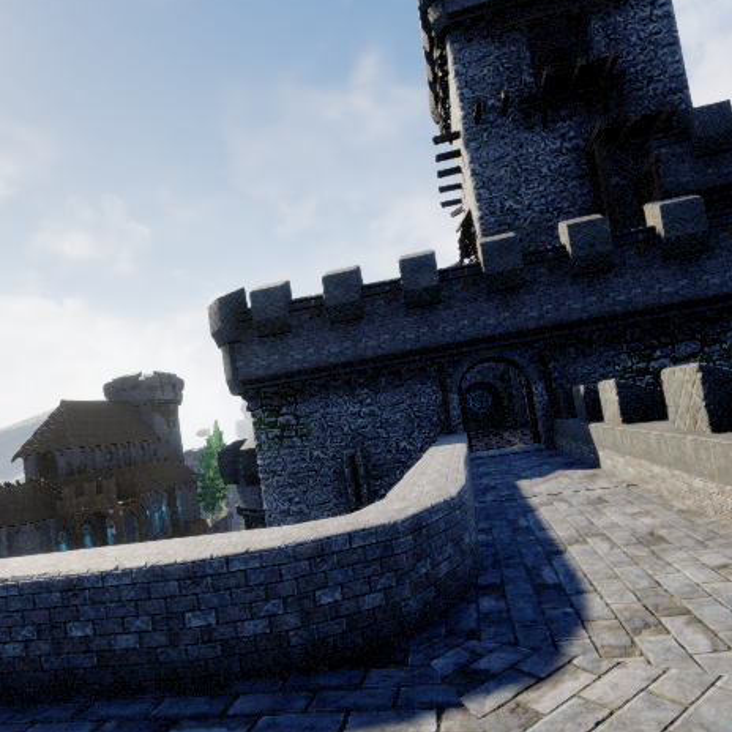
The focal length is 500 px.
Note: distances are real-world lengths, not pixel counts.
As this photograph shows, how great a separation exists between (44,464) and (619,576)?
60605 millimetres

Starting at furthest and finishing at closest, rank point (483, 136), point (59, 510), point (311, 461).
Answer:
1. point (59, 510)
2. point (483, 136)
3. point (311, 461)

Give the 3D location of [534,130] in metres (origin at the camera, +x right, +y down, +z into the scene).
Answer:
(7.77, -10.82, 24.07)

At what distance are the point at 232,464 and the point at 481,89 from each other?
22362mm

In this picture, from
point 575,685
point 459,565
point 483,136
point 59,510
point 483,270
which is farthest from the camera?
point 59,510

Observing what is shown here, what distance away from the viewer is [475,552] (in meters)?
5.71

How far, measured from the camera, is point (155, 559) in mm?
4230

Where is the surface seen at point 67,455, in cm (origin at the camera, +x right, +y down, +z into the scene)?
(-3090, 939, 5161)

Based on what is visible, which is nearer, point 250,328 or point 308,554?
point 308,554

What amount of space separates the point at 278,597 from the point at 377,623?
887mm

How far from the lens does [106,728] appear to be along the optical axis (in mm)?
3536

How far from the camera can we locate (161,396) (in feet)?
223

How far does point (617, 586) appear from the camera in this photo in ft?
15.5

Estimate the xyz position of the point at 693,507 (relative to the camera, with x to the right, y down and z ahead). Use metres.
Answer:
(4.61, 2.02, 7.02)

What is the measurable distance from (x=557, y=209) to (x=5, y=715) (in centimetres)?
2489

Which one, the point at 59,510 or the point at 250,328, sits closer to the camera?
the point at 250,328

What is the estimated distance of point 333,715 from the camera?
324 cm

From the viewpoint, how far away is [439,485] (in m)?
6.08

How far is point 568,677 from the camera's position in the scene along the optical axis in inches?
130

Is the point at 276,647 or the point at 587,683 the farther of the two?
the point at 276,647

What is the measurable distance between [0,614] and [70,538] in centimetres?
4960

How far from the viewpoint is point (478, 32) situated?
24975 millimetres

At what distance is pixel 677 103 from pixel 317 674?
27.5 metres
